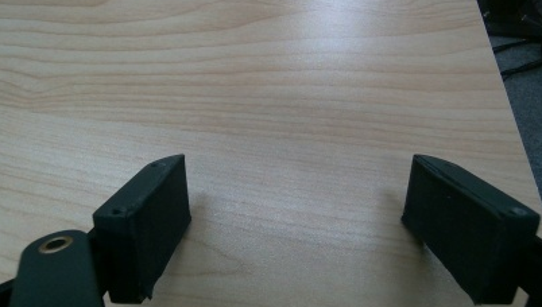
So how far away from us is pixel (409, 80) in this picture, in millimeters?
Maybe 133 mm.
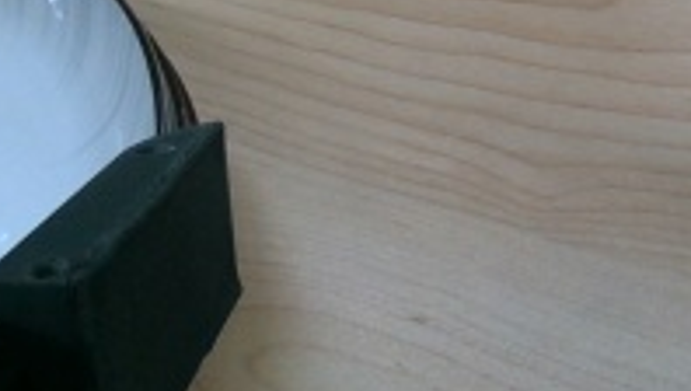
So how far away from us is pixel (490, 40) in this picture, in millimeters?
Maybe 200 mm.
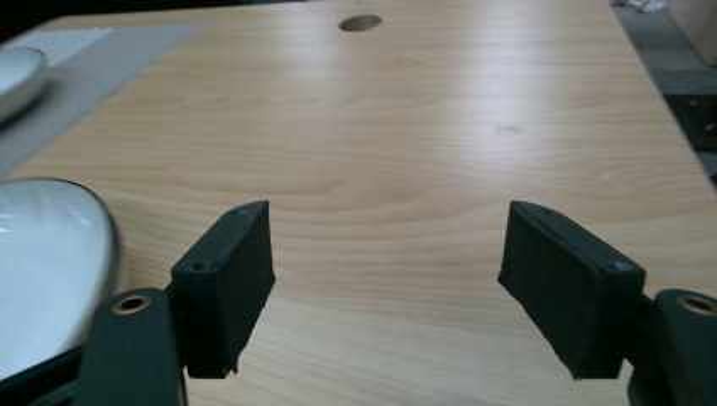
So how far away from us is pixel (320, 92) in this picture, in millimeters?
Maybe 315 mm.
